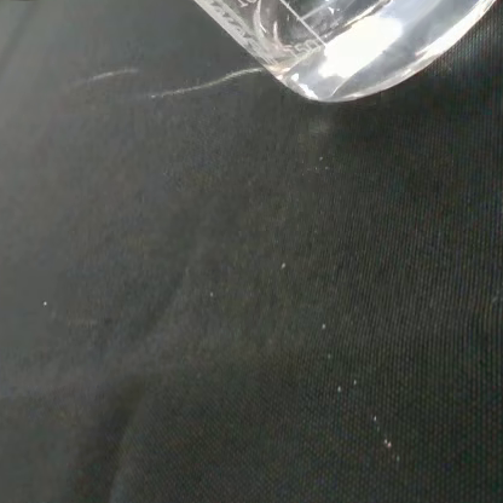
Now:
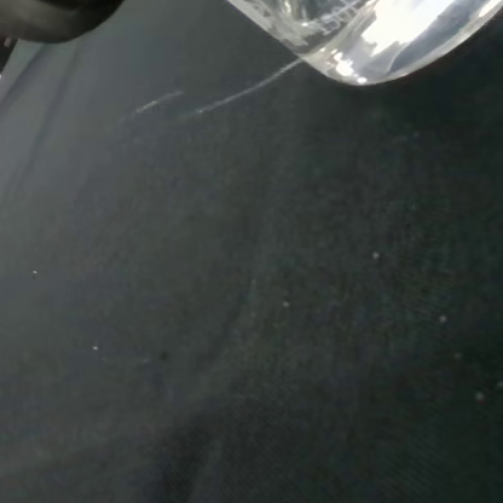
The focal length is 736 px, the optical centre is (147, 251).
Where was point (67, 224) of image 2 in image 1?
[20, 178]
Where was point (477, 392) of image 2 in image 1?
[338, 385]
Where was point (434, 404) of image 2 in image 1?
[310, 391]
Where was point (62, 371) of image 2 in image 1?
[13, 320]
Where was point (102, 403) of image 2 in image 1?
[49, 354]
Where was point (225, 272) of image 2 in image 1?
[163, 256]
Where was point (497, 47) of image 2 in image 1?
[394, 108]
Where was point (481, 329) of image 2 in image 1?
[349, 339]
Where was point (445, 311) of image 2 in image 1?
[326, 320]
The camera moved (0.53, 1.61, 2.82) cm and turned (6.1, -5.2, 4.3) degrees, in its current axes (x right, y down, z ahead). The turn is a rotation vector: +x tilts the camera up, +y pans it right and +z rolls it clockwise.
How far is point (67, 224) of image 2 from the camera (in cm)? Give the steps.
Match in image 1: (20, 178)
Lens distortion: small
Corrected for the turn = (20, 178) rotated by (-6.1, 5.2, -4.3) degrees = (86, 264)
Parallax in y = 264 - 224 = 40 px
Pixels from centre = 264 - 251 = 13 px
Depth = (focal length × move down - pixels from centre × move ahead) / parallax = (736 × 1.61 - 13 × 2.82) / 40 = (1184.96 - 36.66) / 40 = 1148.3 / 40 = 28.7 cm
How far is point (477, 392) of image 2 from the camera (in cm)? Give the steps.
Match in image 1: (338, 385)
Lens distortion: small
Corrected for the turn = (338, 385) rotated by (-6.1, 5.2, -4.3) degrees = (430, 455)
Parallax in y = 455 - 392 = 63 px
Pixels from centre = 455 - 251 = 204 px
Depth = (focal length × move down - pixels from centre × move ahead) / parallax = (736 × 1.61 - 204 × 2.82) / 63 = (1184.96 - 575.28) / 63 = 609.68 / 63 = 9.7 cm
